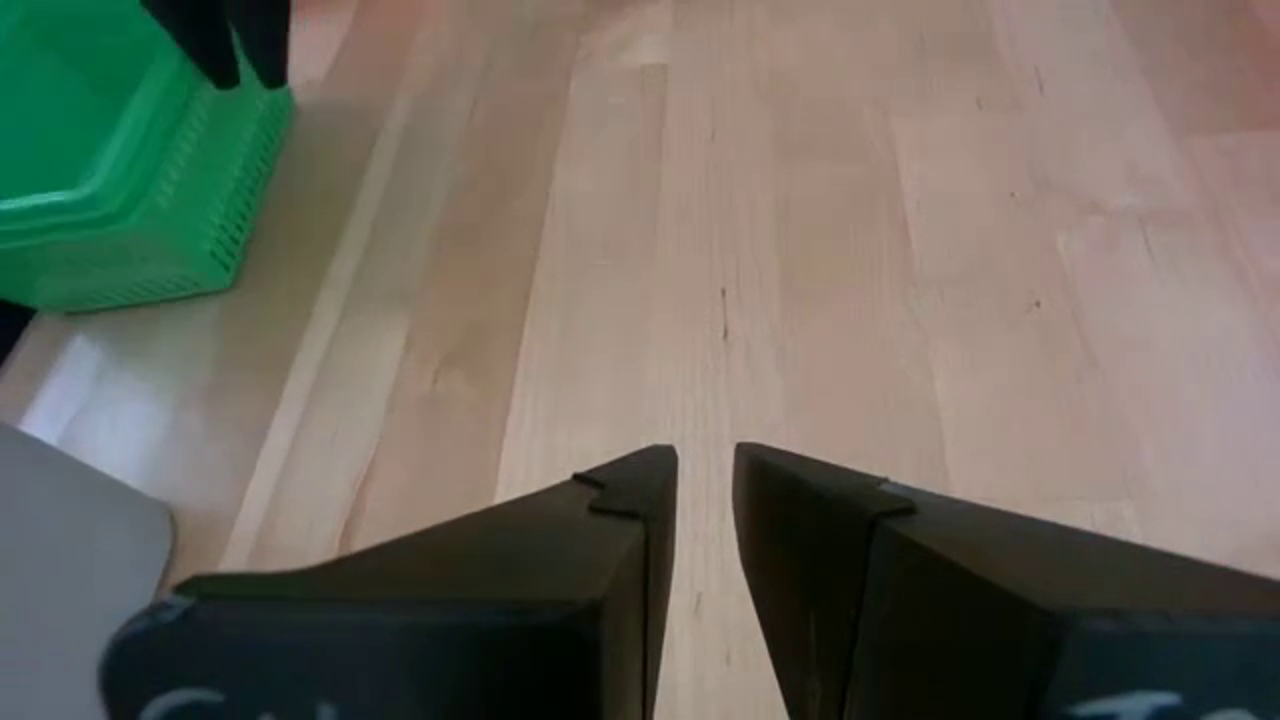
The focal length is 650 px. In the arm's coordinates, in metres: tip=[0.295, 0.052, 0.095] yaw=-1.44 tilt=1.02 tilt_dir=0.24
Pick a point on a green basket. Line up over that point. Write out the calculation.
Green basket: pixel (127, 213)
Going straight down, the gripper lands at: (745, 636)
Error right in the image ~ -0.210 m
Error up in the image ~ 0.142 m
Image right, in the arm's axes = (cos(yaw), sin(yaw)) = (cos(-1.44), sin(-1.44)) = (0.130, -0.991)
Image up, in the arm's axes = (-sin(yaw), cos(yaw)) = (0.991, 0.130)
Move = error right * image right + error up * image up = -0.210 * (0.130, -0.991) + 0.142 * (0.991, 0.130) = (0.113, 0.227) m
Goal = tip + move = (0.295, 0.052) + (0.113, 0.227) = (0.408, 0.279) m
Distance to move = sqrt(0.113**2 + 0.227**2) = 0.254 m
Already lined up (within 0.02 m)? 0.254 >= 0.02, so no
